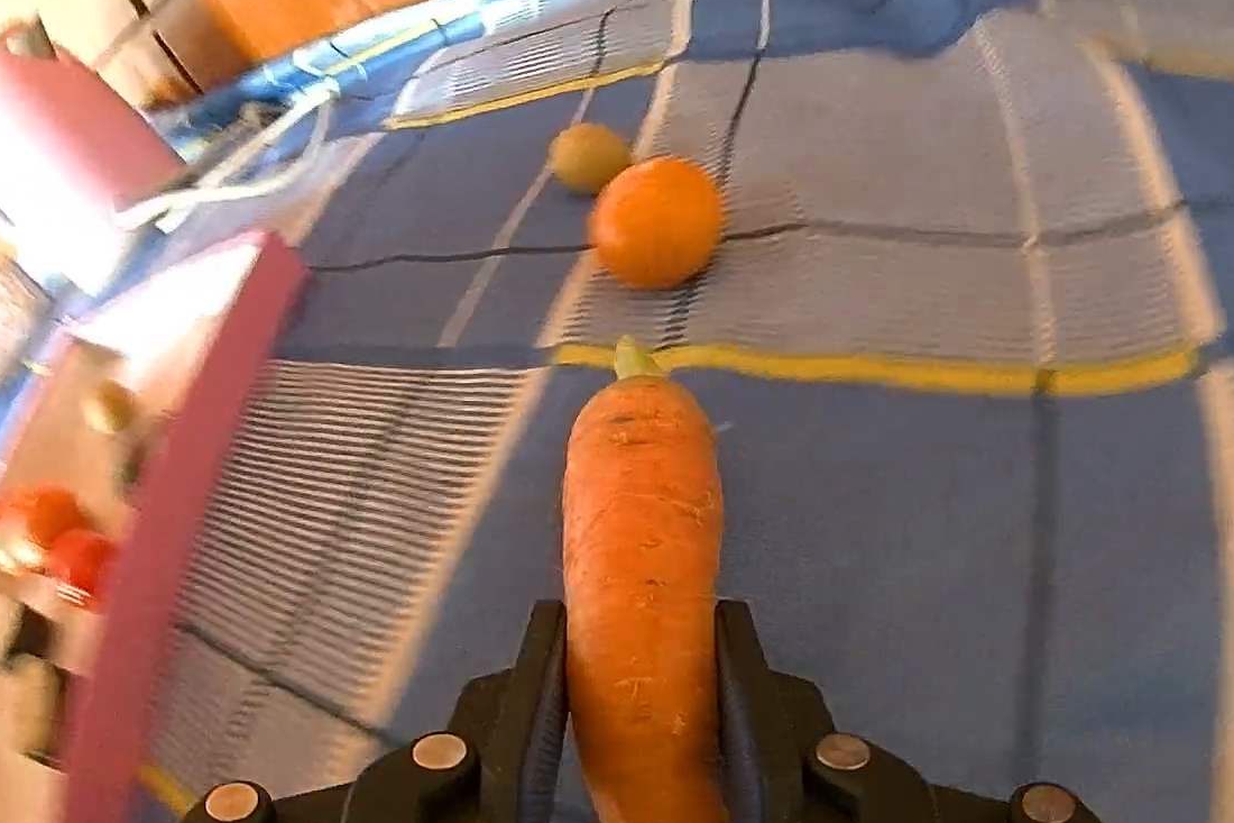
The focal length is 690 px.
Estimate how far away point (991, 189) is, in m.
0.171
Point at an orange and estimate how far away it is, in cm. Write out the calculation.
Pixel: (655, 217)
Edges: (596, 254), (718, 193)
Span in pixels = √((718 - 596)² + (254 - 193)²) = 136 px
Real span ≈ 3.7 cm
Depth = focal length × real span / span in pixels = 690 × 3.7 / 136 = 18.8 cm
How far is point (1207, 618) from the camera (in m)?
0.091
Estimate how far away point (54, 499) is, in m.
0.204
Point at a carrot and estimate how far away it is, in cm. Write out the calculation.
Pixel: (643, 491)
Edges: (567, 651), (713, 638)
Span in pixels = √((713 - 567)² + (651 - 638)²) = 147 px
Real span ≈ 2.3 cm
Depth = focal length × real span / span in pixels = 690 × 2.3 / 147 = 10.8 cm
